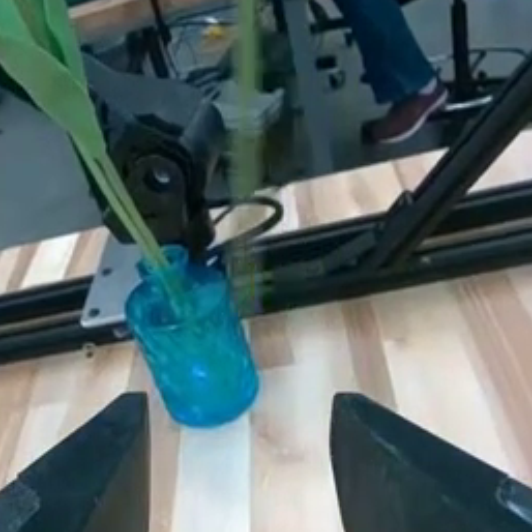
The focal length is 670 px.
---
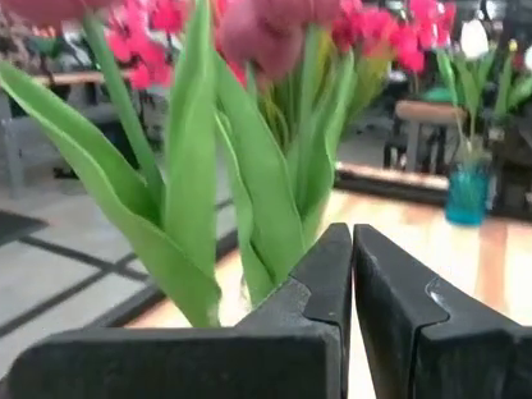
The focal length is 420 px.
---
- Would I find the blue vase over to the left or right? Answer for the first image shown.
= left
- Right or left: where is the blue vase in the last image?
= right
